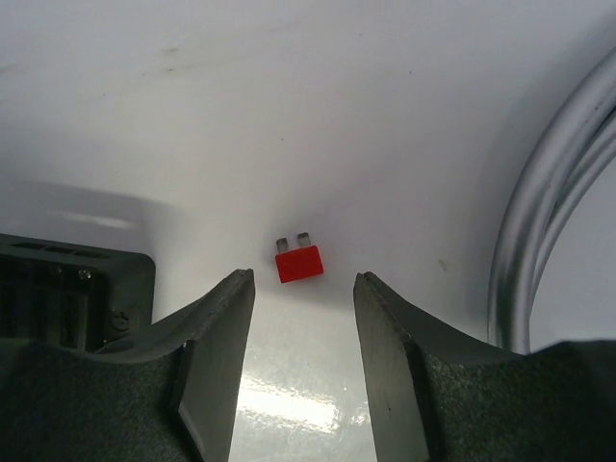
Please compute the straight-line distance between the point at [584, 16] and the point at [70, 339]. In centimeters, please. Approx. 23.7 cm
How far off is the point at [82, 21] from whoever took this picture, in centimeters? Approx. 15.7 cm
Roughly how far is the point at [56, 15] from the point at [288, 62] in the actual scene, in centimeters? Approx. 10.0 cm
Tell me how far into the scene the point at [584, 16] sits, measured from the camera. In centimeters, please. Approx. 14.5 cm
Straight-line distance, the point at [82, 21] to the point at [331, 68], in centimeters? Approx. 10.7 cm
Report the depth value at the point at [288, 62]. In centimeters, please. Approx. 15.4 cm
